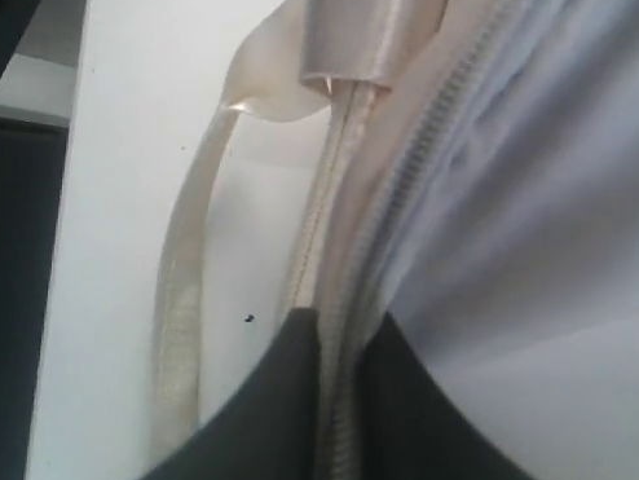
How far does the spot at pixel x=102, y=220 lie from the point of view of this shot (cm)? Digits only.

25.1

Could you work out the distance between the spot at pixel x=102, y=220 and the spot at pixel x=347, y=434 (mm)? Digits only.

175

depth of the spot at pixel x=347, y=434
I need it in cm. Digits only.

10.5

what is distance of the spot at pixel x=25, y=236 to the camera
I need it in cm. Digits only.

45.4

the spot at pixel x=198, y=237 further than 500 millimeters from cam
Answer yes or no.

no

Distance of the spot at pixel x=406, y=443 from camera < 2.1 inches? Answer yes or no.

no

